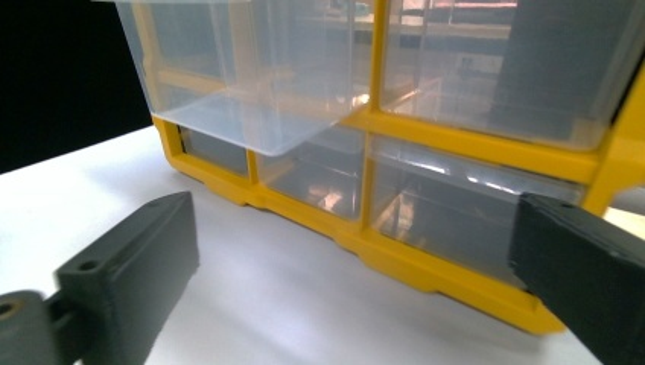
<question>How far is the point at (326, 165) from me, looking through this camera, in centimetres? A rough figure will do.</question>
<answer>26 centimetres</answer>
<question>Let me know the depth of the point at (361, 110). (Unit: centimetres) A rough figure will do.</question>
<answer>21 centimetres</answer>
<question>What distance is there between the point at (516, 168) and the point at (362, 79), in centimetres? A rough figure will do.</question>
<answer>10 centimetres</answer>
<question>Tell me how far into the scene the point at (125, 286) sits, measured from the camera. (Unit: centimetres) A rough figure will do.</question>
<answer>6 centimetres</answer>
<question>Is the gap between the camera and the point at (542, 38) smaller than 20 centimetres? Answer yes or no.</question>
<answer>yes</answer>
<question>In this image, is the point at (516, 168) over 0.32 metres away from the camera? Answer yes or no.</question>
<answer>no</answer>
